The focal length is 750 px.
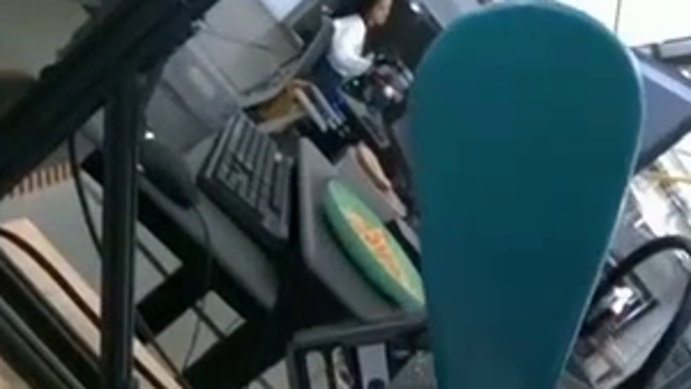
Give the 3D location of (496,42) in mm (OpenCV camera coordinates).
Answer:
(14, -14, 69)

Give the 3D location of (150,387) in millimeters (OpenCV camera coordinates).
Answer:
(-185, 186, 715)

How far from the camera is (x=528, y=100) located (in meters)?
0.070

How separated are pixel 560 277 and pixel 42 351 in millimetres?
642

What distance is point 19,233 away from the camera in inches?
28.82

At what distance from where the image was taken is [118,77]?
0.566 m

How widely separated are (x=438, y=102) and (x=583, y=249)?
0.070ft

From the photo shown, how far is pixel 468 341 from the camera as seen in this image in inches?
3.25

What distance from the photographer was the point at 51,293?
69.4 centimetres

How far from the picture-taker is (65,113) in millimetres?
581

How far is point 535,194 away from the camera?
73mm

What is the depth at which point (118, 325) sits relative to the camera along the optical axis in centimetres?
60.3

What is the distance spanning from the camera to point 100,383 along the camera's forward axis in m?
0.630

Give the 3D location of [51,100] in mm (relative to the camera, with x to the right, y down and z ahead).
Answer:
(-216, -68, 580)
